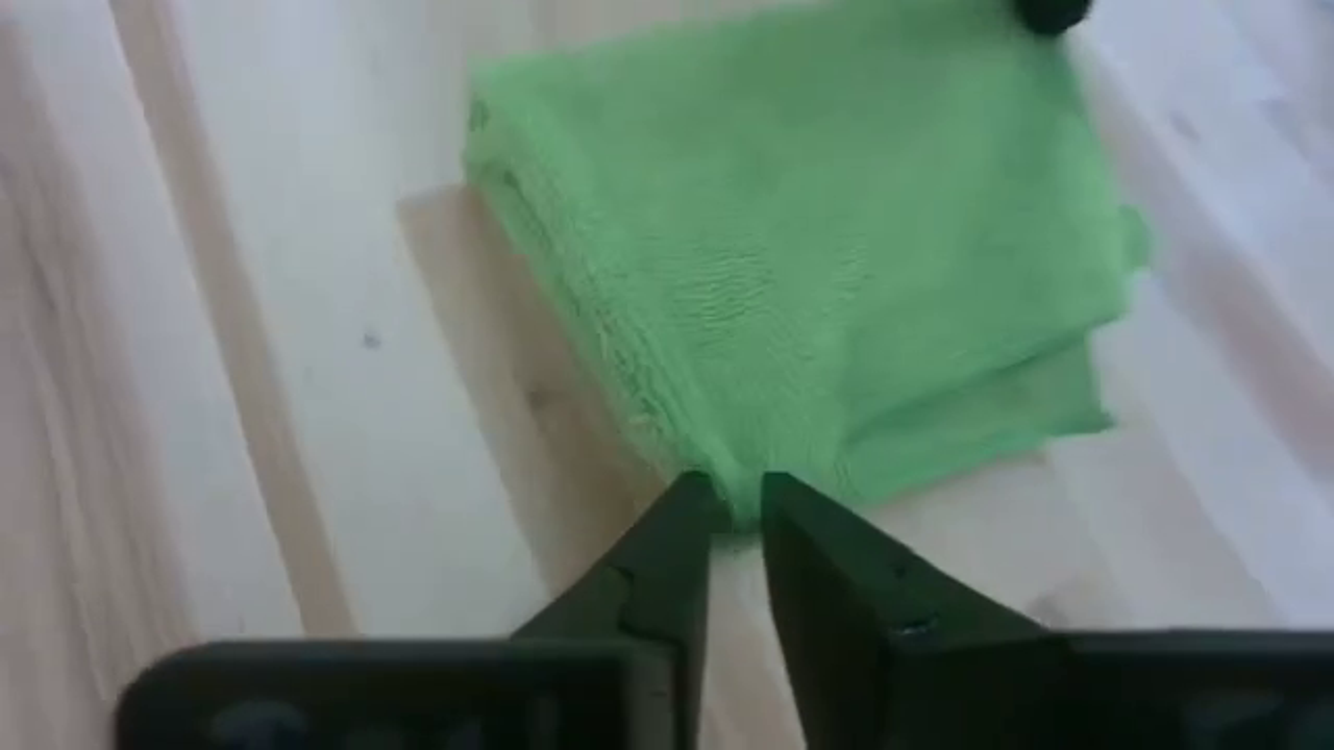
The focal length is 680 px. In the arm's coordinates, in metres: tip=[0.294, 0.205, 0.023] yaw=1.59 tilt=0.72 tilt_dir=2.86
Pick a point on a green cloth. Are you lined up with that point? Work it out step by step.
Green cloth: pixel (799, 188)
Going straight down, the gripper lands at: (668, 524)
Offset right in the picture: about 0.020 m
Offset up in the picture: about 0.069 m
Picture right, in the arm's axes = (cos(yaw), sin(yaw)) = (cos(1.59), sin(1.59)) = (-0.019, 1.000)
Picture up, in the arm's axes = (-sin(yaw), cos(yaw)) = (-1.000, -0.019)
Move = offset right * picture right + offset up * picture up = 0.020 * (-0.019, 1.000) + 0.069 * (-1.000, -0.019) = (-0.069, 0.019) m
Target = tip + move = (0.294, 0.205) + (-0.069, 0.019) = (0.225, 0.224) m
Distance to move = sqrt((-0.069)^2 + 0.019^2) = 0.072 m
Lined up (within 0.02 m)? 0.072 >= 0.02, so no
